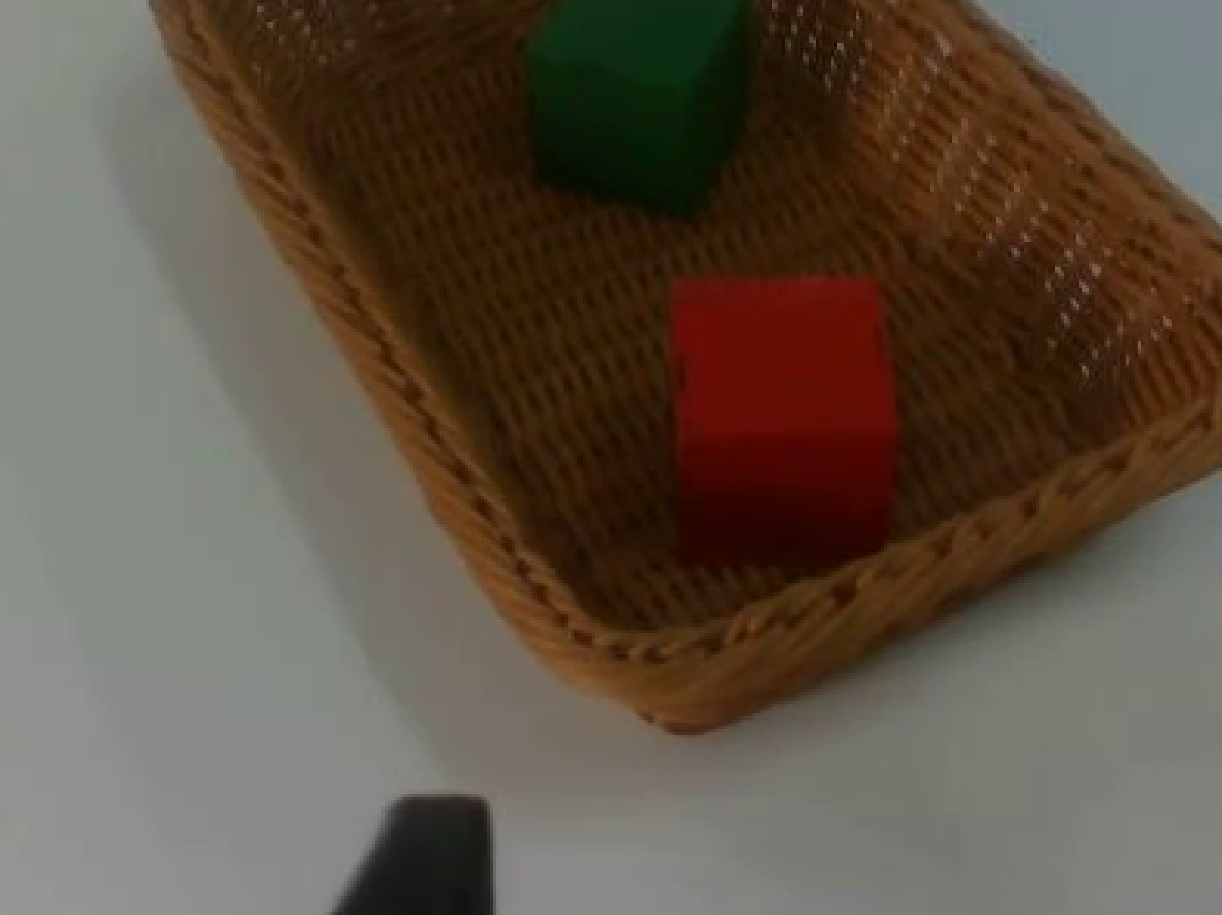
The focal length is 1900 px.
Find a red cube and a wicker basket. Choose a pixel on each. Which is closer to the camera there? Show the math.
Red cube: at (789, 435), depth ≈ 42.1 cm
Wicker basket: at (1099, 352), depth ≈ 47.6 cm
Comparison: 42.1 < 47.6
Closer: red cube
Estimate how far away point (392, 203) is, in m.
0.545
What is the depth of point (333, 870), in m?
0.426
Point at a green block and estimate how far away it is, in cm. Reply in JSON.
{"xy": [643, 41], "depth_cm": 50.9}
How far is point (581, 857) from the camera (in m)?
0.425
